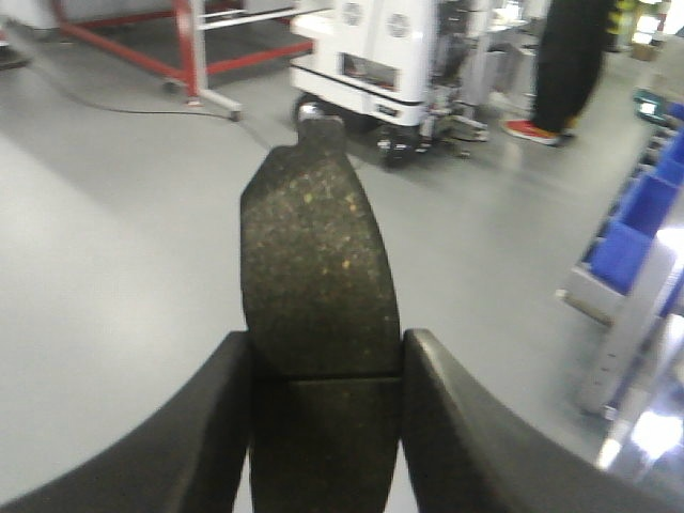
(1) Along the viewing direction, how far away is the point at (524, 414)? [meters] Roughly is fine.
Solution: 1.37 meters
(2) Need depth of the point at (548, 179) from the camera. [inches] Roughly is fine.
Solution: 100 inches
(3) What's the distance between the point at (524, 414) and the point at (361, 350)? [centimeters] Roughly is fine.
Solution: 142 centimeters
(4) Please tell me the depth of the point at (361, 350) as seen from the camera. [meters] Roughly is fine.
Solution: 0.11 meters
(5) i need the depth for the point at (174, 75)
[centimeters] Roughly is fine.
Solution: 293 centimeters
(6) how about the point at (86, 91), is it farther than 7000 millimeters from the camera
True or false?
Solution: false
